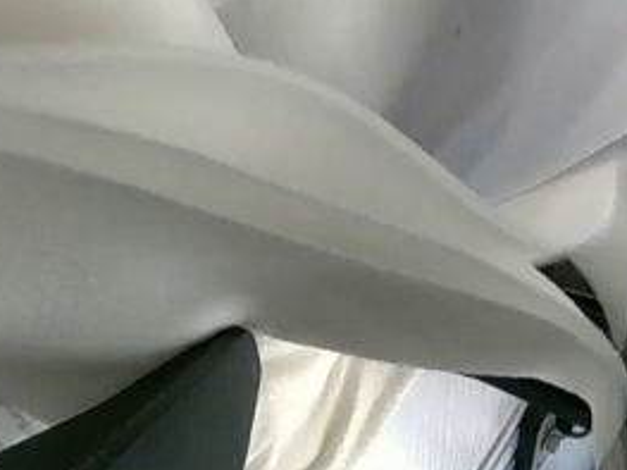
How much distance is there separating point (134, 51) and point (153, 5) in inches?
0.42

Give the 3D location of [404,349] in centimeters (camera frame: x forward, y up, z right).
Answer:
(13.9, -1.7, 1.2)

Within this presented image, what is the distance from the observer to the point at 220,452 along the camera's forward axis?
0.461ft

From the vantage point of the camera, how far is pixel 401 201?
0.413 ft

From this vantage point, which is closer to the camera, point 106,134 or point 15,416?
point 106,134

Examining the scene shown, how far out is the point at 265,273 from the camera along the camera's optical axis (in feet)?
0.41

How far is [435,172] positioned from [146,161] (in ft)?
0.13

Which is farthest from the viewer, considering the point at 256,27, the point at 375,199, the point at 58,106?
the point at 256,27

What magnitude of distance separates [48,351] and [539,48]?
0.579 feet

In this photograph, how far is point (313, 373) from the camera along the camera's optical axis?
0.19 meters

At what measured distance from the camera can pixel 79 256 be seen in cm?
11.2

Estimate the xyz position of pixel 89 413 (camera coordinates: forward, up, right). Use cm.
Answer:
(11.2, -2.1, -2.6)

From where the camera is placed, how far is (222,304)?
13.1cm

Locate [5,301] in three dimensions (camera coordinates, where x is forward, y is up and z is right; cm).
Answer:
(11.1, -0.8, -3.5)

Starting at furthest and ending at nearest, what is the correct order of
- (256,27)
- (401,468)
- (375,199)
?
(401,468) > (256,27) > (375,199)

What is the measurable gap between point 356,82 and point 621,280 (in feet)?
0.20

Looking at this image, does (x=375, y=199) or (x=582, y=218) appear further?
(x=582, y=218)

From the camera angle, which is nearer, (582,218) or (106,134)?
(106,134)

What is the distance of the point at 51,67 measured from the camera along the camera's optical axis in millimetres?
100

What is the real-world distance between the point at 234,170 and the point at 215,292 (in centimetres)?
2.0

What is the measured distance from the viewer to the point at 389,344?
0.455 ft

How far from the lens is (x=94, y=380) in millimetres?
129
